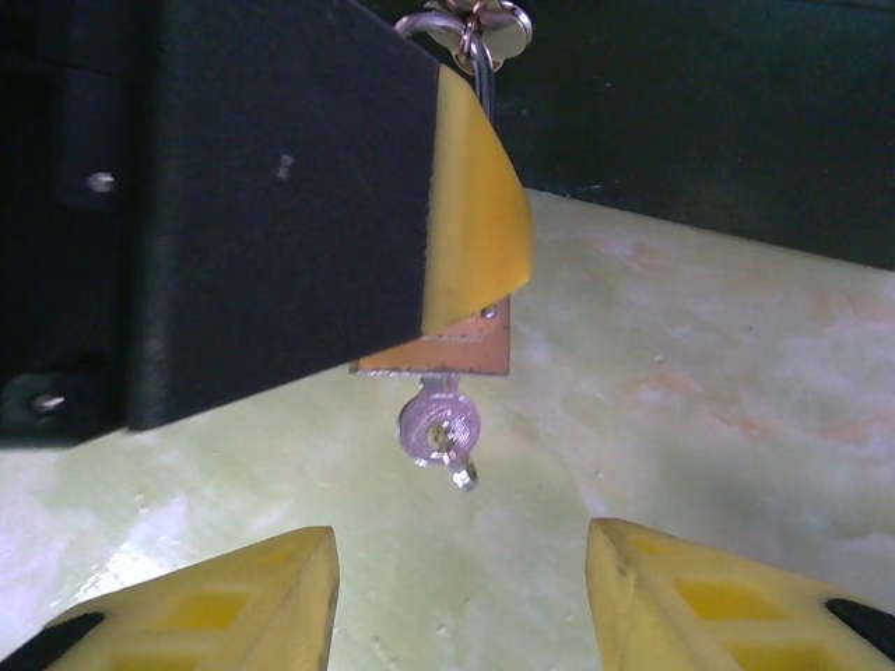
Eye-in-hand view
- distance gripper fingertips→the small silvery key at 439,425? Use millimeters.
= 26
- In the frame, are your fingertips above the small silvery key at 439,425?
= no
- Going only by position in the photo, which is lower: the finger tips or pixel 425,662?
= pixel 425,662
